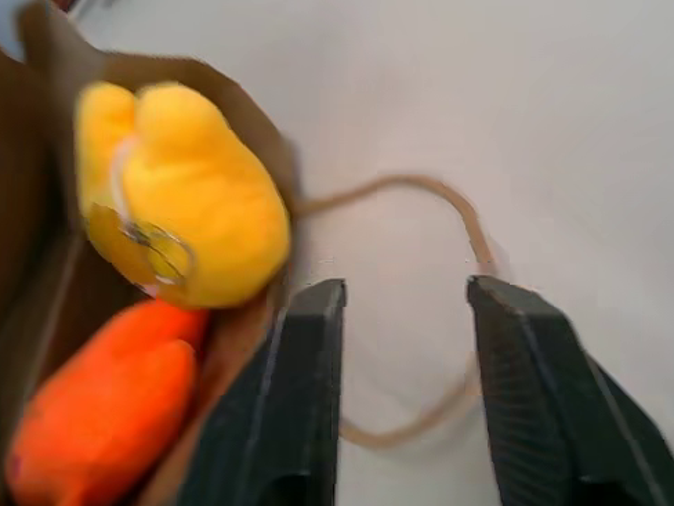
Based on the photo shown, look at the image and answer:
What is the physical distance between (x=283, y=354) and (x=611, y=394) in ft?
0.14

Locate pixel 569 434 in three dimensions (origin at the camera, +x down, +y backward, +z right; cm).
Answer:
(2.0, -5.9, 2.6)

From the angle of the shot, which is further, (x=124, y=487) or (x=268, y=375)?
(x=124, y=487)

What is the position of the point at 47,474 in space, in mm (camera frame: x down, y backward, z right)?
(67, -171, -87)

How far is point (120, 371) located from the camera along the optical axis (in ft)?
0.61

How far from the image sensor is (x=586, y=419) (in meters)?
0.06

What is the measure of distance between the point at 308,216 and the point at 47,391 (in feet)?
0.37

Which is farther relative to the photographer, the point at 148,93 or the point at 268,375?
the point at 148,93

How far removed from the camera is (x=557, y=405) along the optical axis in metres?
0.06

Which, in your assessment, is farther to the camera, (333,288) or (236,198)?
(236,198)

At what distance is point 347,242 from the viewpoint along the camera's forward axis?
0.20 metres

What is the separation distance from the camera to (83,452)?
0.17 metres

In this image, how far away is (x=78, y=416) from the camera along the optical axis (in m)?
0.18

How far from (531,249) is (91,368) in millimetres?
147

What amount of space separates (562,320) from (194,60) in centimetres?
19.8

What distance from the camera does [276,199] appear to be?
8.14 inches

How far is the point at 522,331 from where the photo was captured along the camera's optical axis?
0.07 m

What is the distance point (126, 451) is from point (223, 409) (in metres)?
0.13

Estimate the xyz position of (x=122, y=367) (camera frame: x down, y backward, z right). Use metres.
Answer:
(0.038, -0.188, -0.072)

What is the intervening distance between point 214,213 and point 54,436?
0.279 ft

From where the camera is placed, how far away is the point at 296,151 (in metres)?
0.25
